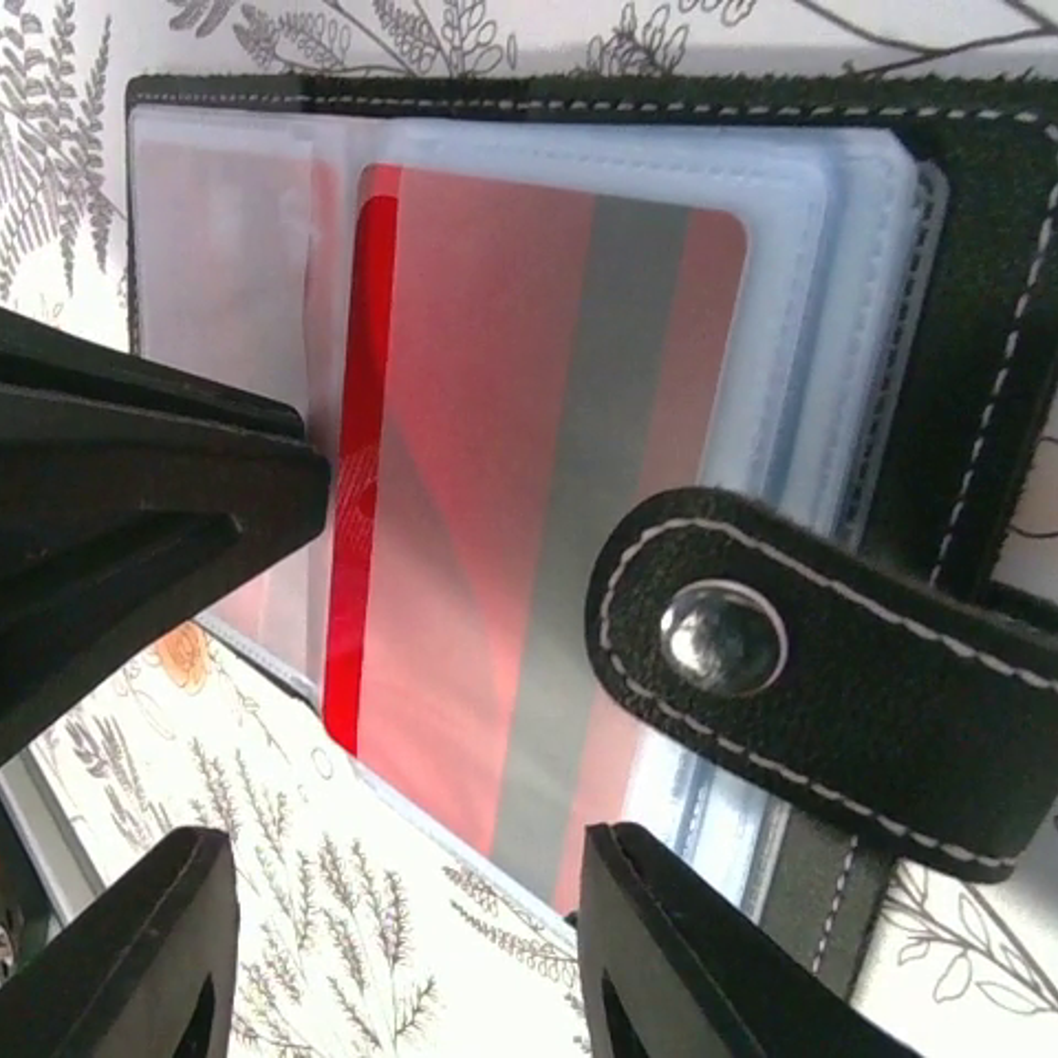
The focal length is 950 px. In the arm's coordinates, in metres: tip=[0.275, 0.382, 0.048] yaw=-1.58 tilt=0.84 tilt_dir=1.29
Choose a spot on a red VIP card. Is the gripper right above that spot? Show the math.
Red VIP card: at (543, 296)
Spot straight below the gripper: (583, 787)
Offset right in the picture: about -0.006 m
Offset up in the picture: about 0.057 m
Picture right, in the arm's axes = (cos(yaw), sin(yaw)) = (cos(-1.58), sin(-1.58)) = (-0.009, -1.000)
Picture up, in the arm's axes = (-sin(yaw), cos(yaw)) = (1.000, -0.009)
Move = offset right * picture right + offset up * picture up = -0.006 * (-0.009, -1.000) + 0.057 * (1.000, -0.009) = (0.057, 0.005) m
New position = tip + move = (0.275, 0.382) + (0.057, 0.005) = (0.332, 0.387) m
Length of the move = sqrt(0.057^2 + 0.005^2) = 0.057 m
Lined up (within 0.02 m)? 0.057 >= 0.02, so no
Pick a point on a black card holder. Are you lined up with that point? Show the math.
Black card holder: at (1030, 137)
Spot straight below the gripper: (583, 787)
Offset right in the picture: about 0.036 m
Offset up in the picture: about 0.068 m
Picture right, in the arm's axes = (cos(yaw), sin(yaw)) = (cos(-1.58), sin(-1.58)) = (-0.009, -1.000)
Picture up, in the arm's axes = (-sin(yaw), cos(yaw)) = (1.000, -0.009)
Move = offset right * picture right + offset up * picture up = 0.036 * (-0.009, -1.000) + 0.068 * (1.000, -0.009) = (0.068, -0.037) m
New position = tip + move = (0.275, 0.382) + (0.068, -0.037) = (0.343, 0.345) m
Length of the move = sqrt(0.068^2 + (-0.037)^2) = 0.077 m
Lined up (within 0.02 m)? 0.077 >= 0.02, so no
